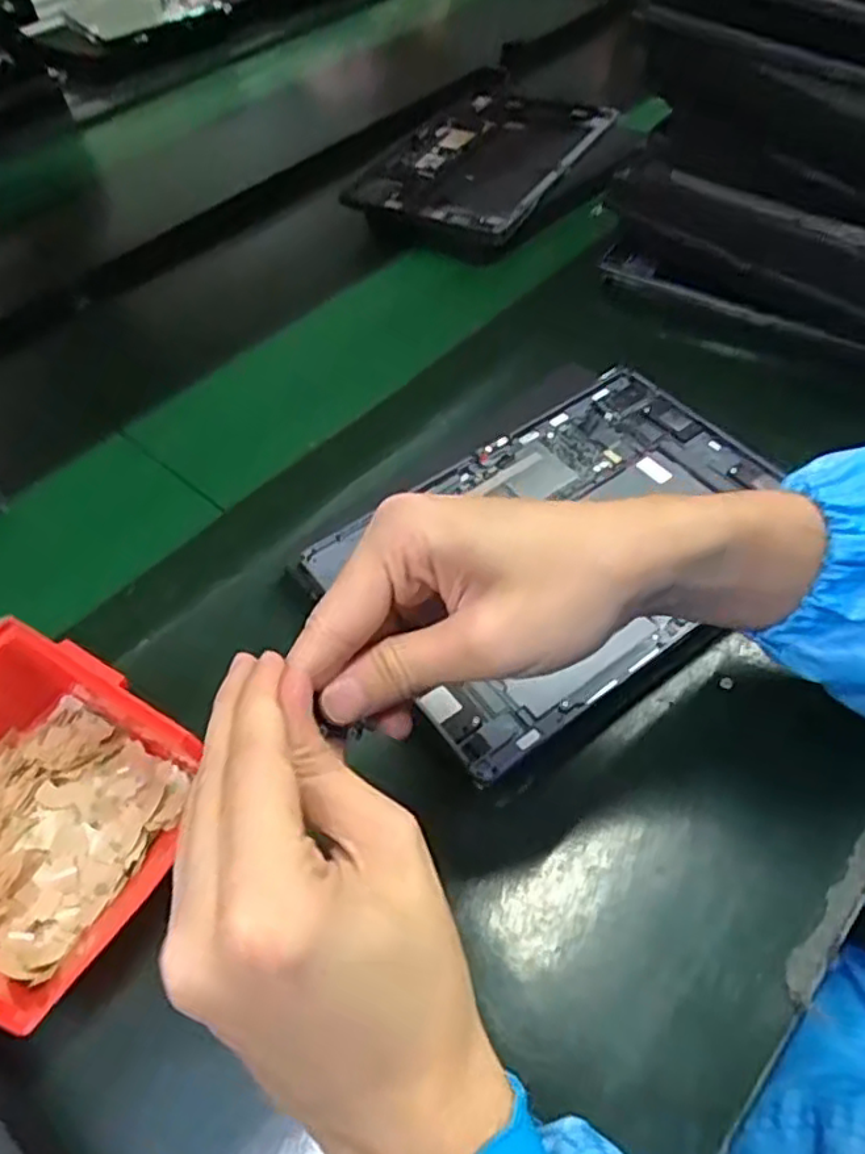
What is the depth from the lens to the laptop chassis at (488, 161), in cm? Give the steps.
Edges: (405, 235), (607, 107)
Physical size parallel to the image plane ~ 22.0 cm
Size in the image = sqrt((607 - 405)**2 + (235 - 107)**2) = 239 px
Focal length ~ 760 px
Depth = focal length * physical size / size in the image = 760 * 22.0 / 239 = 70.0 cm
